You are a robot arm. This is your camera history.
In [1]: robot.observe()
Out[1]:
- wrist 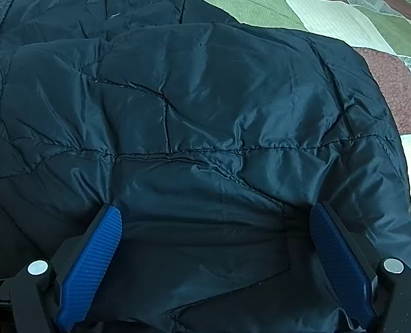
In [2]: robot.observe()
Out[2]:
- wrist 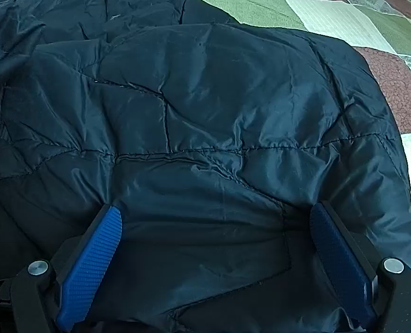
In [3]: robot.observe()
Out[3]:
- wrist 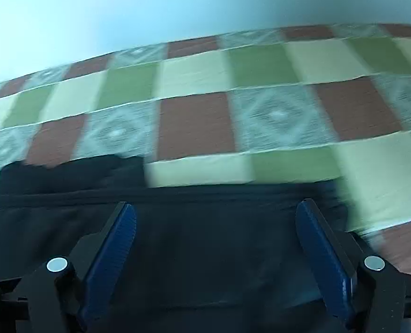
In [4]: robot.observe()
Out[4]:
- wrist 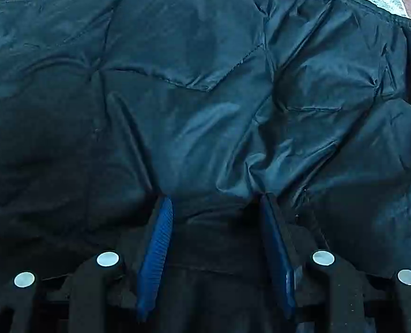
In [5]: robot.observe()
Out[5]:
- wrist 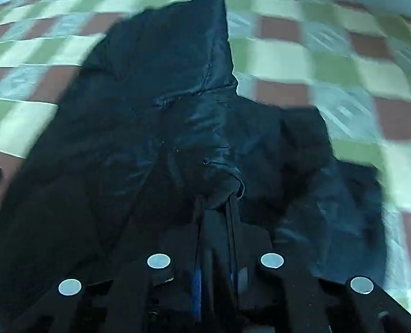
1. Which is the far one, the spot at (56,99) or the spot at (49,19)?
the spot at (49,19)
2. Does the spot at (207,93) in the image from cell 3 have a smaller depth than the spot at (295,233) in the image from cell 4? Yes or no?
no
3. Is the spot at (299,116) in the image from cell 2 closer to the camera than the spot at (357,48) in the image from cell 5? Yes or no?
yes
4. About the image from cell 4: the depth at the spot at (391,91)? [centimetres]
~13.8 cm
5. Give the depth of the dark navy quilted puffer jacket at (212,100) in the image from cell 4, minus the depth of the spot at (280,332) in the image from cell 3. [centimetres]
-3.0 cm
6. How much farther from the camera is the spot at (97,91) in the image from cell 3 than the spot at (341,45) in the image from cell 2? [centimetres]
25.0 cm
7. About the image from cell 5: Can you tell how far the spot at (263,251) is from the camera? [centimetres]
~8.3 cm
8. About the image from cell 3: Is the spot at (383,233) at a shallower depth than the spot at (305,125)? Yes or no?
yes
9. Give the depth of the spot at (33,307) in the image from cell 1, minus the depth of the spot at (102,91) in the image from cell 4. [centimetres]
-8.8 cm
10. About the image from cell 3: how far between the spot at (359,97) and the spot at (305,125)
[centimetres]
~8.8 cm
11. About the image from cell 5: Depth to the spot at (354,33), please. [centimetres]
~50.5 cm
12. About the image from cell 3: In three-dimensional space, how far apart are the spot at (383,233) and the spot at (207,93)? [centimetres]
~26.0 cm
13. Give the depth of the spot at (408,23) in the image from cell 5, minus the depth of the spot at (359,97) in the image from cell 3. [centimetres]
23.3 cm
